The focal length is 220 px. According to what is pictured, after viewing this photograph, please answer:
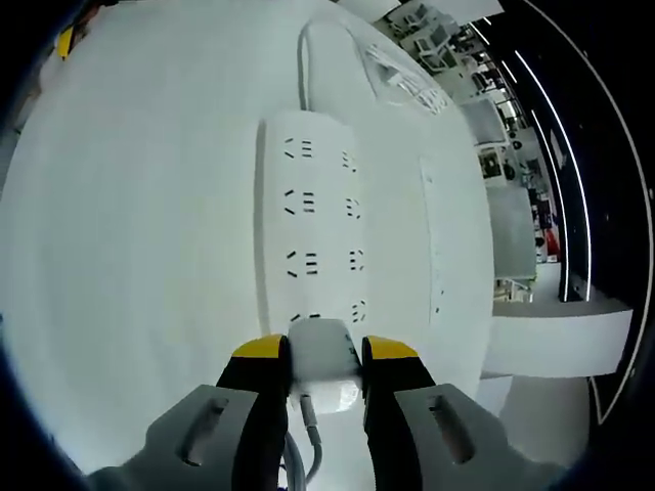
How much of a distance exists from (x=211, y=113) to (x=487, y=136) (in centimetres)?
184.2

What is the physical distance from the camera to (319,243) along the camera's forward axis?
0.503ft

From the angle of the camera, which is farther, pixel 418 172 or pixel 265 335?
pixel 418 172

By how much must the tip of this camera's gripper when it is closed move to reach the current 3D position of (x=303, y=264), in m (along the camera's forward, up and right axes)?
(0.018, 0.041, -0.027)

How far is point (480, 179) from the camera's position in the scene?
63.3 cm

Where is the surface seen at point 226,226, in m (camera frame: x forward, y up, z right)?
(0.143, 0.012, -0.071)

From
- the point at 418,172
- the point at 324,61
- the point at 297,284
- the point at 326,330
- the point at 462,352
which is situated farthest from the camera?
the point at 462,352

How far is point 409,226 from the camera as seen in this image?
277 millimetres

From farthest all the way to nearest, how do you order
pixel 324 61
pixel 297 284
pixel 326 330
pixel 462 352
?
pixel 462 352
pixel 324 61
pixel 297 284
pixel 326 330

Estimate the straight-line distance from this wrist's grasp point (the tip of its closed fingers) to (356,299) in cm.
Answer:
4.6

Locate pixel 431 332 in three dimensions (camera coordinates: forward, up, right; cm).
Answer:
(30.5, -14.8, 17.3)

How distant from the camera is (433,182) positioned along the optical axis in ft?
1.124

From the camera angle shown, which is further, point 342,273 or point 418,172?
point 418,172

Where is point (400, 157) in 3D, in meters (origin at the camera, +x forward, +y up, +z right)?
(0.284, 0.126, 0.108)

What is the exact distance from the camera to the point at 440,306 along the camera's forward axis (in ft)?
1.068

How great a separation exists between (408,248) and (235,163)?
0.228 metres

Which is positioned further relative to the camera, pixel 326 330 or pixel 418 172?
pixel 418 172

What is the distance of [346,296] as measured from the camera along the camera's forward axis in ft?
0.538

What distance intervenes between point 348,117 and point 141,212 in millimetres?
234

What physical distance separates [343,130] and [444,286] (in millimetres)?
309

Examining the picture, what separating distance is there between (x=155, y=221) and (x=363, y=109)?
270 millimetres

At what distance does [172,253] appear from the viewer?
0.119m

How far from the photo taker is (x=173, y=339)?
112 millimetres

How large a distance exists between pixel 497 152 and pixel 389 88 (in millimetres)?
2567

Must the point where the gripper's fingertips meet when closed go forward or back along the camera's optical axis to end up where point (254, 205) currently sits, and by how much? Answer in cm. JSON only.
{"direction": "forward", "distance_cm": 2.9}

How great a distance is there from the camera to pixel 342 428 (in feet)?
0.618

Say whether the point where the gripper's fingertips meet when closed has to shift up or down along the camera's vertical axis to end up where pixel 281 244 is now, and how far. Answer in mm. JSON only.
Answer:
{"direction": "up", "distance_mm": 54}
